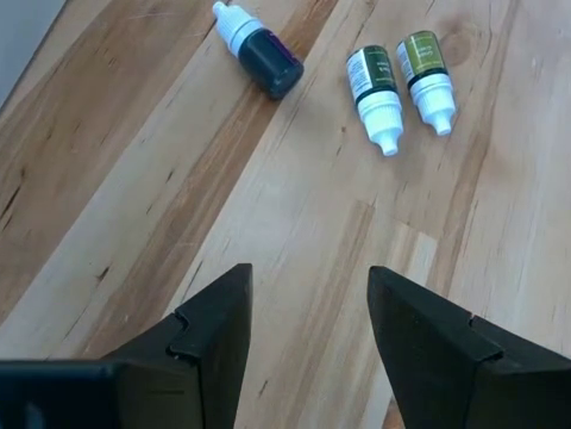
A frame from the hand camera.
The 3D distance between the surface at (274, 103) and the surface at (462, 349) comes to 14 cm.
The range from the camera to the surface at (136, 104) is 16 cm.
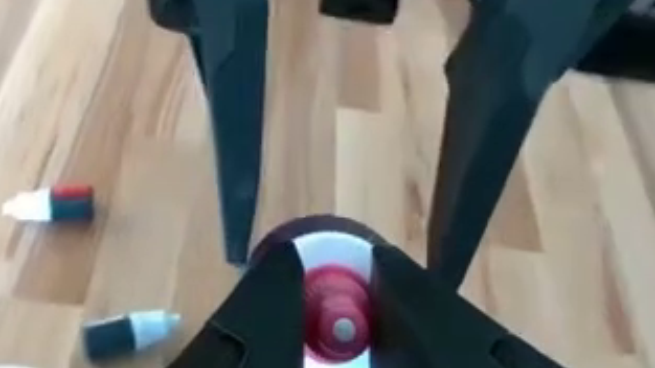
The 3D distance between the surface at (555, 32) and the surface at (580, 231) comes to 34 cm.
The range from the camera to the surface at (279, 5) is 55 cm.
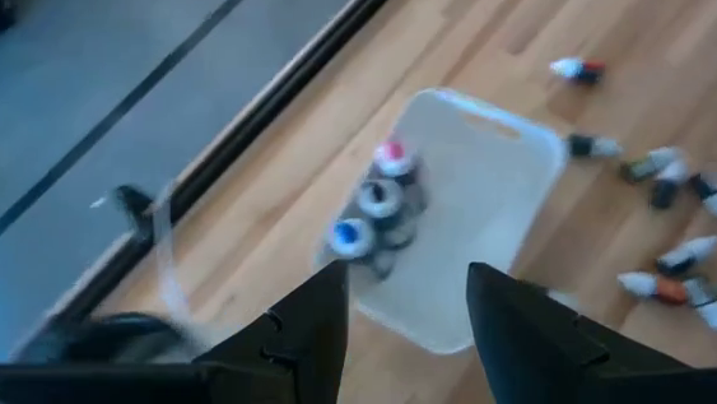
The 3D distance between the surface at (713, 84) and the surface at (502, 349) comes to 47 cm.
The range from the camera to the surface at (66, 140) is 183 cm.
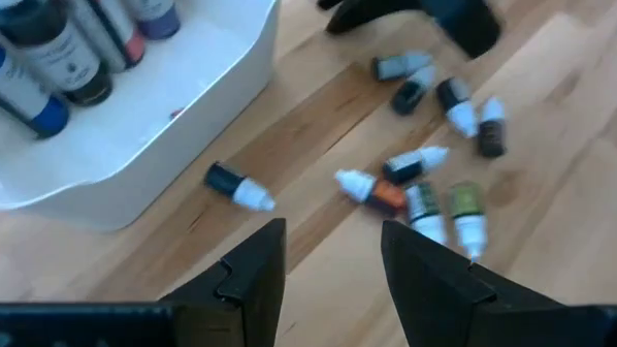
The 3D distance between the surface at (449, 263) and the surface at (228, 244) comes to 17 cm.
The range from the camera to the surface at (238, 30) is 27 cm.
